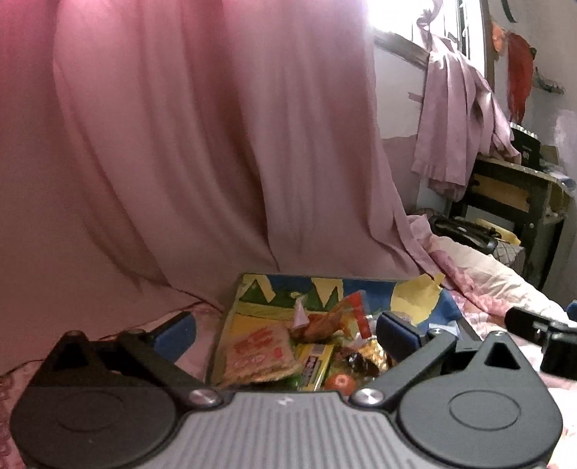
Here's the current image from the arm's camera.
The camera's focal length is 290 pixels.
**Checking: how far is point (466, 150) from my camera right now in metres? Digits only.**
0.719

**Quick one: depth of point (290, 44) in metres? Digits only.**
0.427

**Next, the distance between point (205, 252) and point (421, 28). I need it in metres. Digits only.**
0.949

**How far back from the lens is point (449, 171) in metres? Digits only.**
0.709

